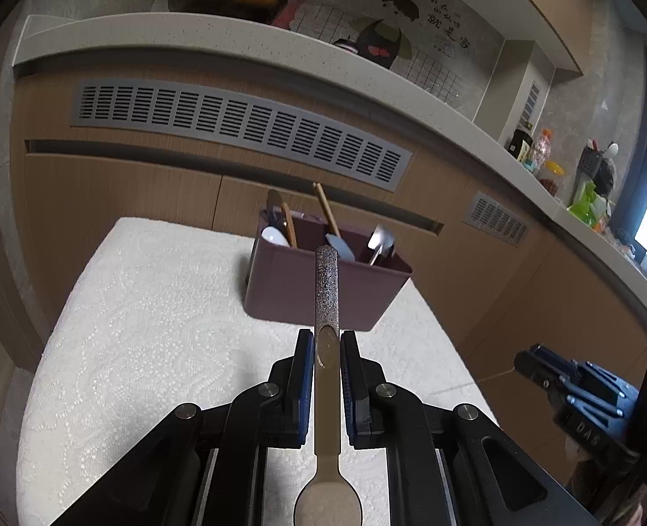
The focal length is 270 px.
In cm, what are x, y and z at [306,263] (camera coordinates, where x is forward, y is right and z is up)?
(26.9, -1.7, 0.0)

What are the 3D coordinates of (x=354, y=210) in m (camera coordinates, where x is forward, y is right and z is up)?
(0.470, 0.055, 0.092)

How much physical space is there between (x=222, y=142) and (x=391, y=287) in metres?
0.313

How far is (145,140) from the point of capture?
1.024 feet

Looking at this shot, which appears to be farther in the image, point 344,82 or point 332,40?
point 332,40

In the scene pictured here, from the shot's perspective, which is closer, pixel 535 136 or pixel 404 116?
pixel 404 116

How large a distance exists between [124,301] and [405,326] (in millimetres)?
388

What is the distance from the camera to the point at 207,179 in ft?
1.253

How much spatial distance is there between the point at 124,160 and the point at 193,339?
1.031ft

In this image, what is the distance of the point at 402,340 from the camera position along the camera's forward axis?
0.366 meters

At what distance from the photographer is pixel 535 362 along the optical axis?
149 millimetres

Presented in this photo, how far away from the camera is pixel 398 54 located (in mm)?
748

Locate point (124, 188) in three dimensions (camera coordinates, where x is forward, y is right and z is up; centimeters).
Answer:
(34.3, -32.8, 12.4)

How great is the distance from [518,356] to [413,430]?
0.561ft

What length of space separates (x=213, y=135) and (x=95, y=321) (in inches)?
11.61

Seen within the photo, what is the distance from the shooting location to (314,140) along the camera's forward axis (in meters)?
0.381

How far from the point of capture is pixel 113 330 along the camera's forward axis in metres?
0.206

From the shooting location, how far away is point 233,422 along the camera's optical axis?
6.5cm

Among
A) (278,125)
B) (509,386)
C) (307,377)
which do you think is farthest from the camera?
(509,386)

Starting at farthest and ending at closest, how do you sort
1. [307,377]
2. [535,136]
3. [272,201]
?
[535,136]
[272,201]
[307,377]

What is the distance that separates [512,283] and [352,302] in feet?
2.281

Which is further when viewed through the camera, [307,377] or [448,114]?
[448,114]

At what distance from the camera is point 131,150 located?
1.047 feet
